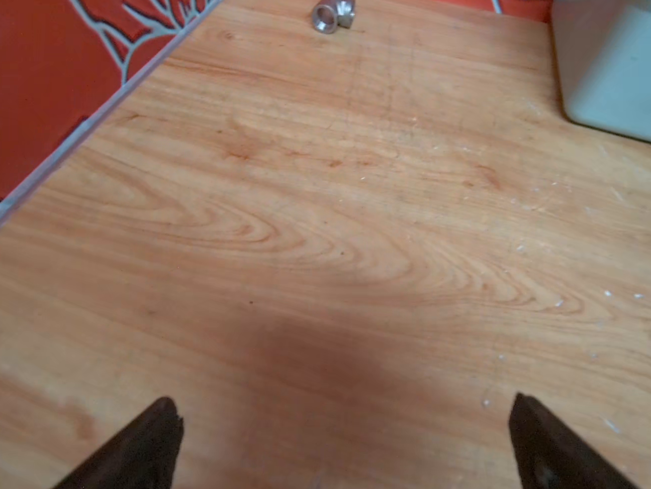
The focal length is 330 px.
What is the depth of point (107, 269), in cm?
19.3
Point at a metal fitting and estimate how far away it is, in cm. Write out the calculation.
Pixel: (332, 8)
Endpoints: (318, 1), (352, 22)
Span in the image = √((352 - 318)² + (22 - 1)²) = 40 px
True span ≈ 3.7 cm
Depth = focal length · true span / span in the image = 330 · 3.7 / 40 = 30.5 cm
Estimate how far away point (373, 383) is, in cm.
16.6
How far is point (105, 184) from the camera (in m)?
0.226
